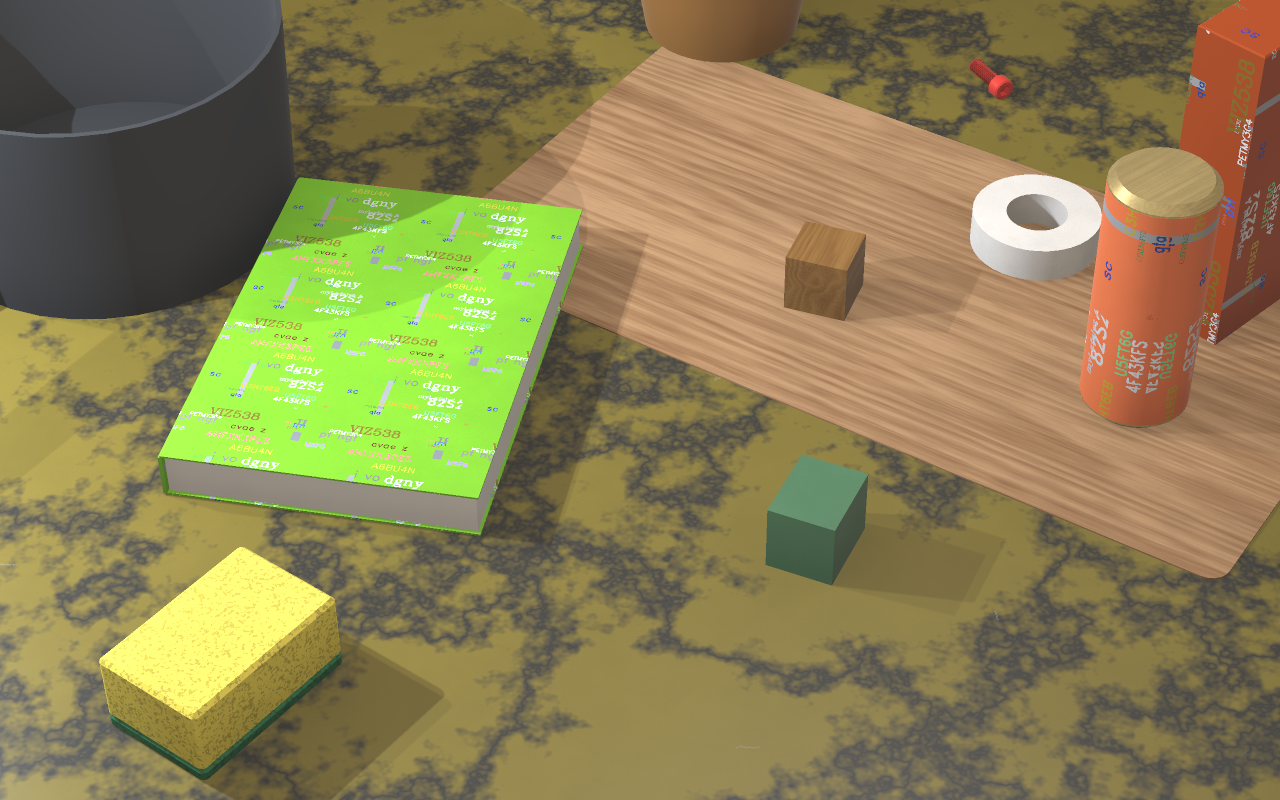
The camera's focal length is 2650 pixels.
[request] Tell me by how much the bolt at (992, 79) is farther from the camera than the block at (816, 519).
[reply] Approximately 1.0 ft
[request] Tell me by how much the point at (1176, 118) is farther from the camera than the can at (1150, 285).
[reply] Approximately 0.9 ft
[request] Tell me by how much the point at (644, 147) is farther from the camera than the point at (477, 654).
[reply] Approximately 1.0 ft
